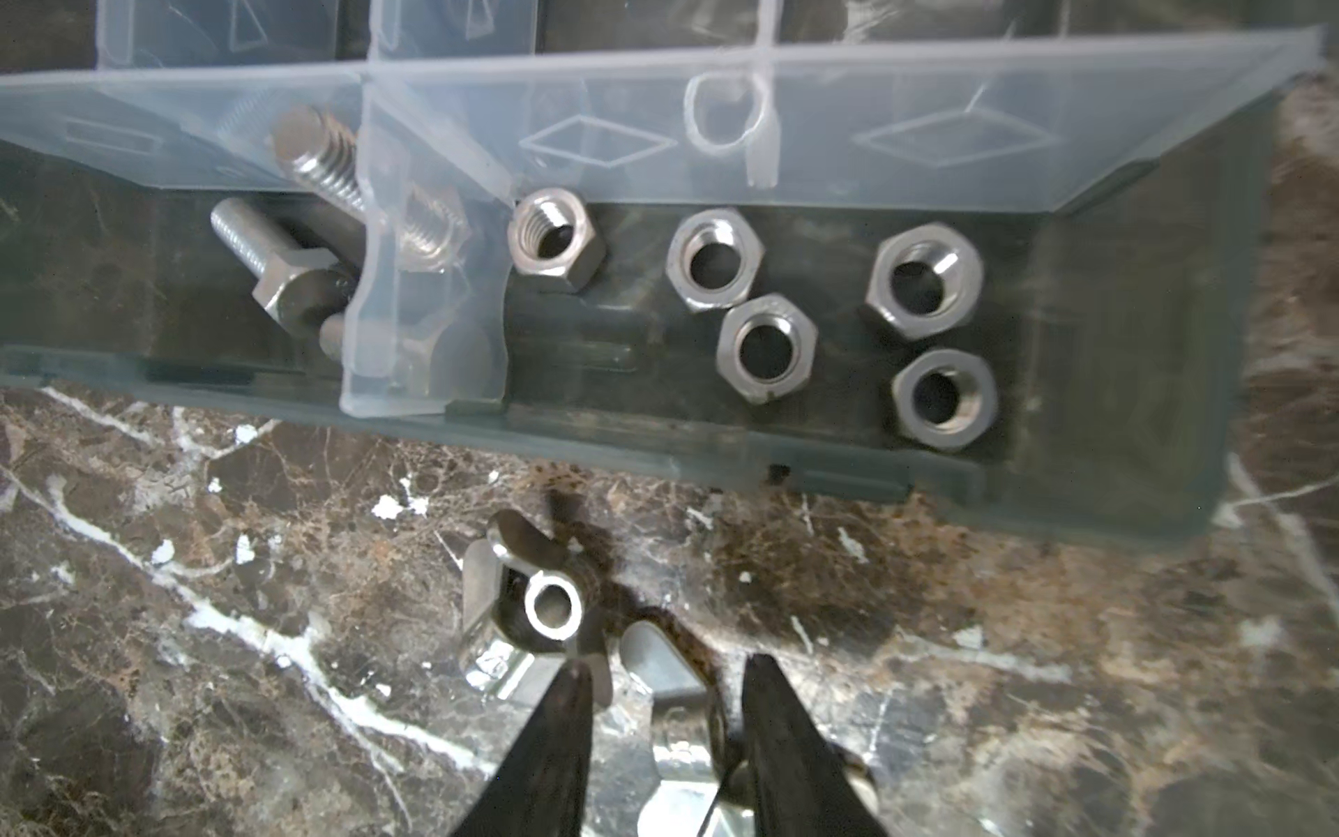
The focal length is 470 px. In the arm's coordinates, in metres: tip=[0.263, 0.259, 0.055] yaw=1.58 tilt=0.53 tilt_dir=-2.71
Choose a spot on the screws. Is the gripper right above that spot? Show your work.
Screws: pixel (276, 260)
Where the gripper would land: (699, 603)
Offset right in the image ≈ -0.116 m
Offset up in the image ≈ 0.092 m
Image right, in the arm's axes = (cos(yaw), sin(yaw)) = (cos(1.58), sin(1.58)) = (-0.009, 1.000)
Image up, in the arm's axes = (-sin(yaw), cos(yaw)) = (-1.000, -0.009)
Move = offset right · image right + offset up · image up = -0.116 · (-0.009, 1.000) + 0.092 · (-1.000, -0.009) = (-0.091, -0.117) m
Target = tip + move = (0.263, 0.259) + (-0.091, -0.117) = (0.172, 0.142) m
Length of the move = √((-0.091)² + (-0.117)²) = 0.148 m
Lined up (within 0.02 m)? 0.148 ≥ 0.02, so no
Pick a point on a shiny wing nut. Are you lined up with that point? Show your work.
Shiny wing nut: pixel (663, 653)
Where the gripper would land: (699, 603)
Offset right in the image ≈ -0.008 m
Offset up in the image ≈ -0.011 m
Image right, in the arm's axes = (cos(yaw), sin(yaw)) = (cos(1.58), sin(1.58)) = (-0.009, 1.000)
Image up, in the arm's axes = (-sin(yaw), cos(yaw)) = (-1.000, -0.009)
Move = offset right · image right + offset up · image up = -0.008 · (-0.009, 1.000) + (-0.011) · (-1.000, -0.009) = (0.011, -0.008) m
Target = tip + move = (0.263, 0.259) + (0.011, -0.008) = (0.274, 0.251) m
Length of the move = √(0.011² + (-0.008)²) = 0.014 m
Lined up (within 0.02 m)? 0.014 < 0.02, so yes
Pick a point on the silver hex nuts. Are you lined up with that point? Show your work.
Silver hex nuts: pixel (713, 260)
Where the gripper would land: (699, 603)
Offset right in the image ≈ 0.006 m
Offset up in the image ≈ 0.090 m
Image right, in the arm's axes = (cos(yaw), sin(yaw)) = (cos(1.58), sin(1.58)) = (-0.009, 1.000)
Image up, in the arm's axes = (-sin(yaw), cos(yaw)) = (-1.000, -0.009)
Move = offset right · image right + offset up · image up = 0.006 · (-0.009, 1.000) + 0.090 · (-1.000, -0.009) = (-0.090, 0.005) m
Target = tip + move = (0.263, 0.259) + (-0.090, 0.005) = (0.173, 0.264) m
Length of the move = √((-0.090)² + 0.005²) = 0.090 m
Lined up (within 0.02 m)? 0.090 ≥ 0.02, so no
